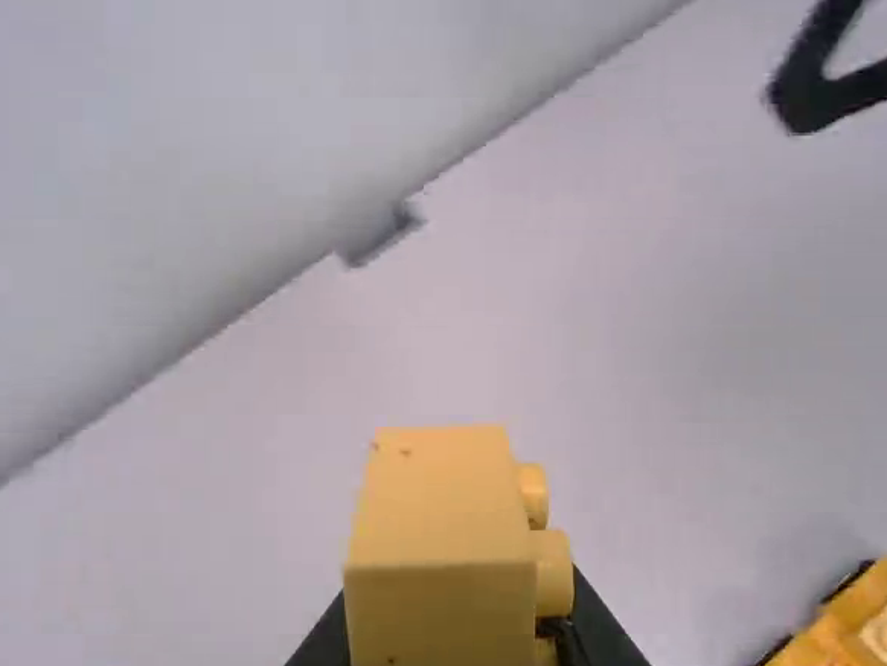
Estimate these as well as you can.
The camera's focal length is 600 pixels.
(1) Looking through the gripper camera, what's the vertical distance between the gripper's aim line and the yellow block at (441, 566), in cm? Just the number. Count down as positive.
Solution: -3.1
